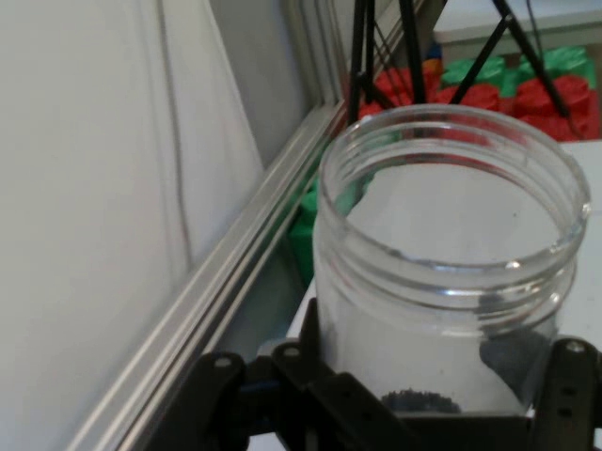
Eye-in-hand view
The point at (286, 264) closer than 420 mm to the lens? No
The point at (415, 25) closer than 500 mm to the lens? No
The point at (319, 83) closer than 2000 mm to the lens? Yes
